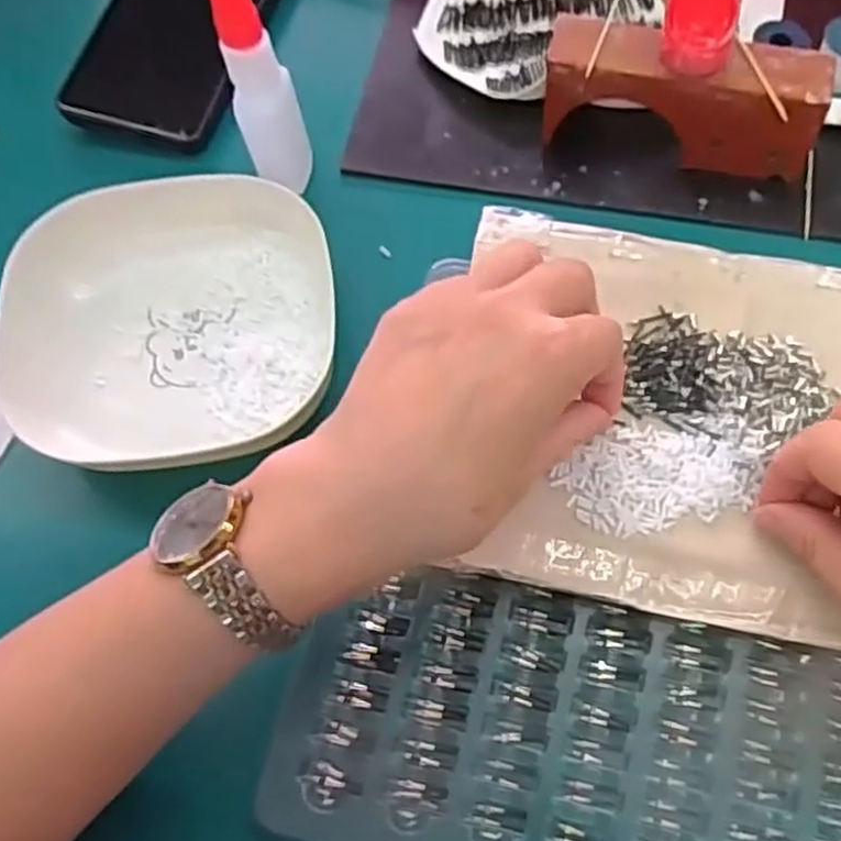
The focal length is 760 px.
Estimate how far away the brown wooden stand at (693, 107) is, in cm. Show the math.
Edge pixels: (547, 82), (824, 120)
True size ≈ 13.9 cm
Size in pixels = sqrt((824 - 547)^2 + (120 - 82)^2) = 280 px
Distance from the camera = focal length * true size / size in pixels = 760 * 13.9 / 280 = 37.7 cm
